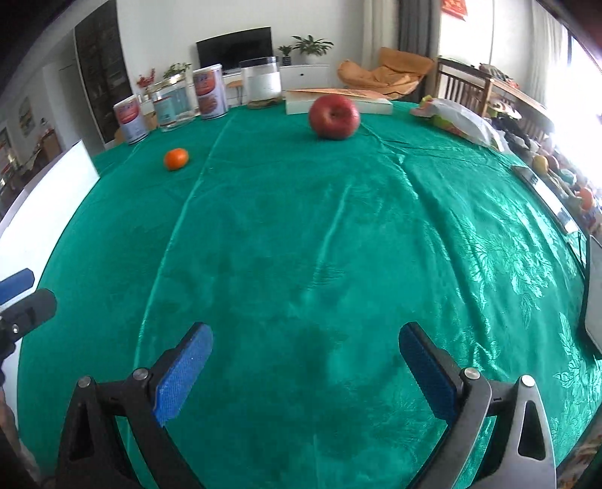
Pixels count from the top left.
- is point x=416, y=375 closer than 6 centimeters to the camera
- no
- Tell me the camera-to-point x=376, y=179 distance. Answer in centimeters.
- 22.5 centimeters or so.
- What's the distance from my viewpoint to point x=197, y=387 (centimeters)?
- Looks like 11.2 centimeters.
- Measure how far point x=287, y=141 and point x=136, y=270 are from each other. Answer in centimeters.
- Somewhere around 24.4 centimeters.
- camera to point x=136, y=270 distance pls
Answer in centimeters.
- Point x=136, y=270 sits about 16.7 centimeters away.
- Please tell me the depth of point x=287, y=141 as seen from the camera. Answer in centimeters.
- About 28.8 centimeters.
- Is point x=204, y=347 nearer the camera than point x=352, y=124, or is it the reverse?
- point x=204, y=347
